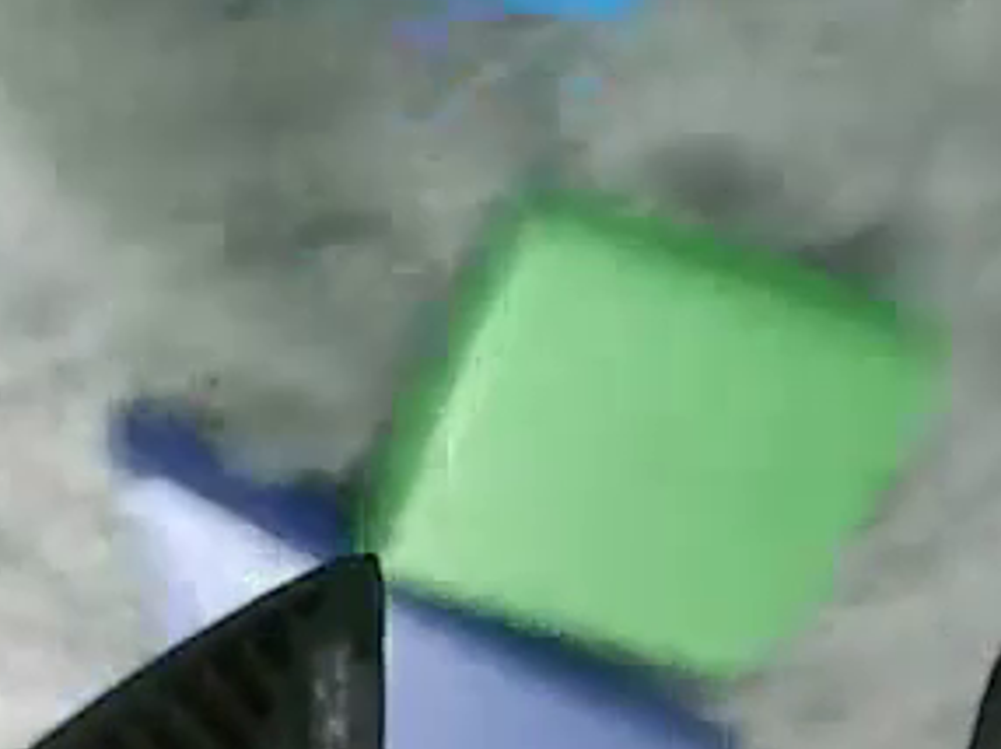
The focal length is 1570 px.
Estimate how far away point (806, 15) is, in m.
0.11
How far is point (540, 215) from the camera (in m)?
0.12
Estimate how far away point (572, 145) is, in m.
0.12
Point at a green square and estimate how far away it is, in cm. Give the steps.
Pixel: (638, 453)
Edge pixels: (433, 370), (869, 510)
Span in the image = sqrt((869 - 433)^2 + (510 - 370)^2) = 458 px
Physical span ≈ 3.8 cm
Distance = focal length * physical span / span in the image = 1570 * 3.8 / 458 = 13.0 cm
